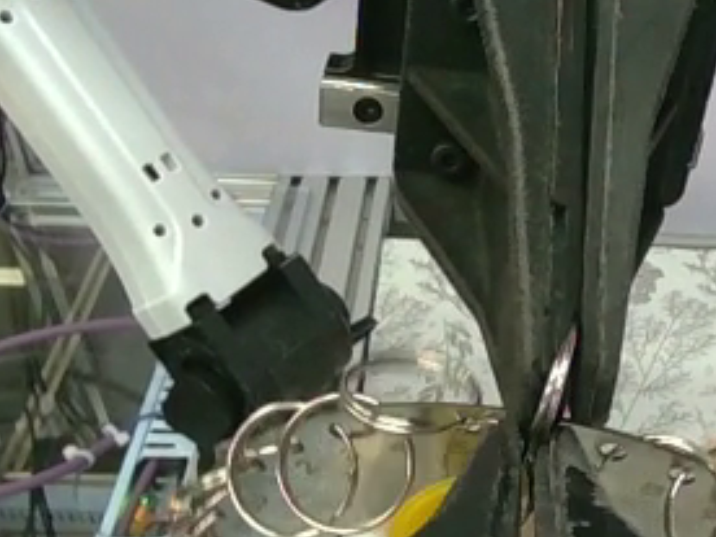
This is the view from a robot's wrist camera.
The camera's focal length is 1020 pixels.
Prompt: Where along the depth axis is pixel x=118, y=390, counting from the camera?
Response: 669 millimetres.

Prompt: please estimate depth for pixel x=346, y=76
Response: 211 millimetres.

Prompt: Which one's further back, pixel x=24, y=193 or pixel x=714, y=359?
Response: Pixel x=24, y=193.

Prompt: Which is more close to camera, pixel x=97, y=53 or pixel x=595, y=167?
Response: Pixel x=595, y=167.

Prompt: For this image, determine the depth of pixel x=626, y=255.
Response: 143 millimetres.

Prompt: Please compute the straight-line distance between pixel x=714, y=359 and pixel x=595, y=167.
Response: 552 millimetres.

